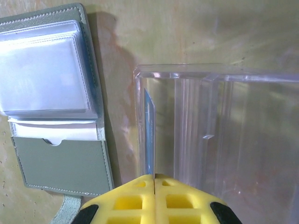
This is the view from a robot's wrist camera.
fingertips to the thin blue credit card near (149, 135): 0.05 m
